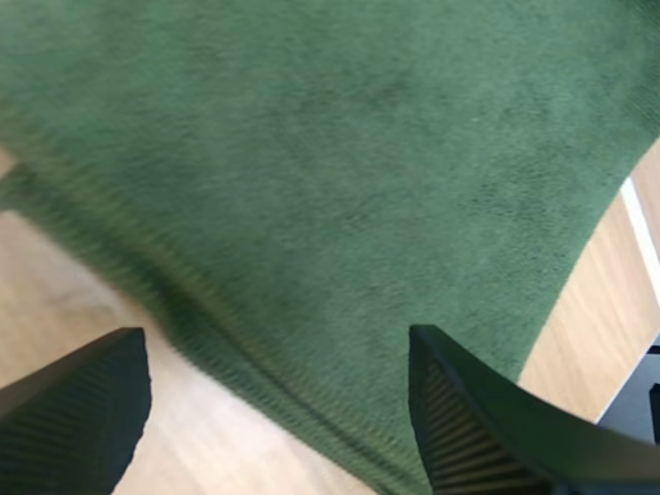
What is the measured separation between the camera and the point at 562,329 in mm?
240

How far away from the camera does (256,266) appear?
153 millimetres

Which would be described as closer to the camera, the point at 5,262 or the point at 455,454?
the point at 455,454

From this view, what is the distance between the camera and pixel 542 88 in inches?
8.35

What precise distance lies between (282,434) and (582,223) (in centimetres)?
16.7

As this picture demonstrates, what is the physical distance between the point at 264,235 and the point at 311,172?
0.03 m

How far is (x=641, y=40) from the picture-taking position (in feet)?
0.79

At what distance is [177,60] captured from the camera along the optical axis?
13.6 centimetres

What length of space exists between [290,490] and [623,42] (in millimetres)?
248

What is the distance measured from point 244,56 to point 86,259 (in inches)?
2.87

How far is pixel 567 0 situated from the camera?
21.6cm

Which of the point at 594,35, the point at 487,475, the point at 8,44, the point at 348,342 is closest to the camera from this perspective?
the point at 487,475

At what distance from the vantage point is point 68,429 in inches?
3.54

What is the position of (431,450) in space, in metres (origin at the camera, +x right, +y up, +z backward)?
(0.020, -0.041, -0.101)

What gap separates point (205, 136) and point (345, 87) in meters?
0.05

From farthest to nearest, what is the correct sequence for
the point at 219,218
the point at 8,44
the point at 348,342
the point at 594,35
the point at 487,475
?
the point at 594,35 > the point at 348,342 > the point at 219,218 > the point at 8,44 > the point at 487,475

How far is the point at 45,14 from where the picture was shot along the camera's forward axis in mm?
120

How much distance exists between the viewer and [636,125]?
245 mm

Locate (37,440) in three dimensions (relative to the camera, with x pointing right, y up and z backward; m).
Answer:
(-0.047, -0.031, -0.081)

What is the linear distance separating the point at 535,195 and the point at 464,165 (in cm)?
4.0

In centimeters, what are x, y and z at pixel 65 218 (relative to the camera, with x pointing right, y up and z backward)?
(-6.7, 0.8, -12.6)

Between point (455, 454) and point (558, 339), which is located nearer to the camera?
point (455, 454)

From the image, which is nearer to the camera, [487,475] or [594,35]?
[487,475]
